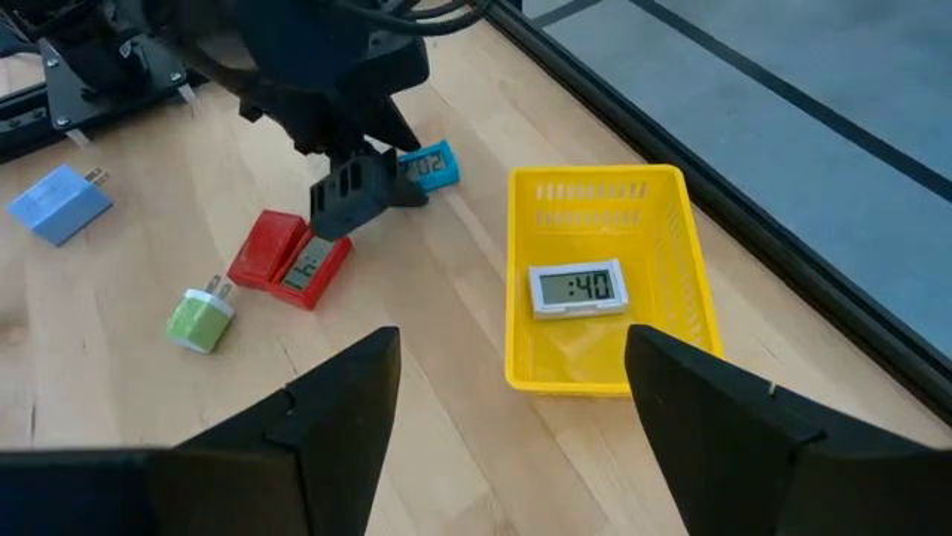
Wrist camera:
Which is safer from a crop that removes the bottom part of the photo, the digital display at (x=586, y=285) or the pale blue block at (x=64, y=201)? The pale blue block
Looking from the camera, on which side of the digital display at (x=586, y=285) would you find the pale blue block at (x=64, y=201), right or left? Left
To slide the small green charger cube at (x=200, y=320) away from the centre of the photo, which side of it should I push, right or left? Right
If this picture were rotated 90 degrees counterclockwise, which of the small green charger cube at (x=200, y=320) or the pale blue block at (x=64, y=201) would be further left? The pale blue block
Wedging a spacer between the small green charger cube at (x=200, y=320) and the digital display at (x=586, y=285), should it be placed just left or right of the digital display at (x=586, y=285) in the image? Left
